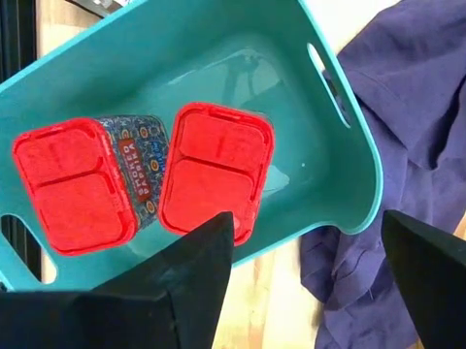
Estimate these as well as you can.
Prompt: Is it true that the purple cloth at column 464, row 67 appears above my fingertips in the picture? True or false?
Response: True.

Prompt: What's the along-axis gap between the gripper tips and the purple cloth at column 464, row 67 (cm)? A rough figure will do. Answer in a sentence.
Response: In the pointing direction, the distance still to close between the jaws and the purple cloth at column 464, row 67 is 7 centimetres.

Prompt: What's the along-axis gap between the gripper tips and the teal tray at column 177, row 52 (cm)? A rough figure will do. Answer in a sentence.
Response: In the pointing direction, the distance still to close between the jaws and the teal tray at column 177, row 52 is 12 centimetres.

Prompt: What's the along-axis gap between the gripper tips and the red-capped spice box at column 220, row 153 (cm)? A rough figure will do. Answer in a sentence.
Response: In the pointing direction, the distance still to close between the jaws and the red-capped spice box at column 220, row 153 is 5 centimetres.

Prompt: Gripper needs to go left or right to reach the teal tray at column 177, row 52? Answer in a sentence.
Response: For alignment with the teal tray at column 177, row 52, the direction of travel is left.

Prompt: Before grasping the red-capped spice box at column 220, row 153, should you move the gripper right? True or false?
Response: False.

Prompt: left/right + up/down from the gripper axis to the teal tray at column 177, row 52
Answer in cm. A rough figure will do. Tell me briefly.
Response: Shift 7 centimetres left and 6 centimetres up.

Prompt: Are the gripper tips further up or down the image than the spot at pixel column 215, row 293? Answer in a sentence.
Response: In the image, the gripper tips appear further up.

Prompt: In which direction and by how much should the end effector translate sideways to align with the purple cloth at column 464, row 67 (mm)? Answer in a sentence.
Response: The left/right gap between the gripper fingers and the purple cloth at column 464, row 67 measures 87 millimetres right.

